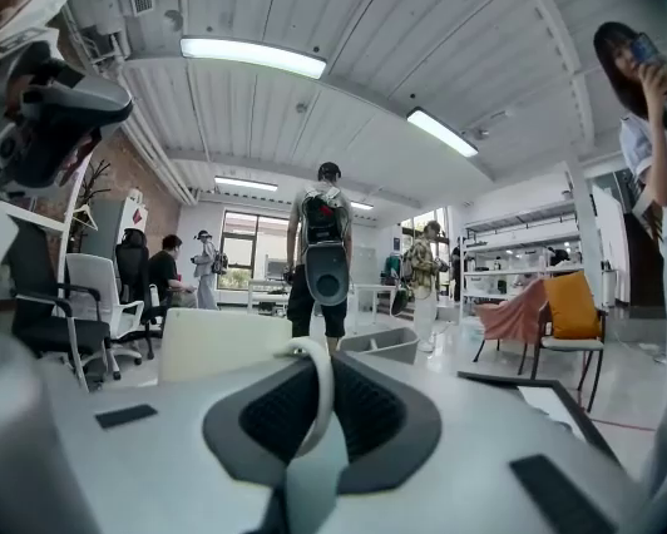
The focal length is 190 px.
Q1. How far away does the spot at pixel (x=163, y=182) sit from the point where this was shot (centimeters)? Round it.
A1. approx. 284cm

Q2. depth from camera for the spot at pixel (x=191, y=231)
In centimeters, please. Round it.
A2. approx. 412cm

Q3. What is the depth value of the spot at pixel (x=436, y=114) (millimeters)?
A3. approx. 1821mm

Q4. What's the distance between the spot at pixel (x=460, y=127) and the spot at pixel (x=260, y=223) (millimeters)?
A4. approx. 4947mm

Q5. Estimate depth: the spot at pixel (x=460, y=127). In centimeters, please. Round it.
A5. approx. 194cm

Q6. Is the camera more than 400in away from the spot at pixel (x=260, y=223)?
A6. no

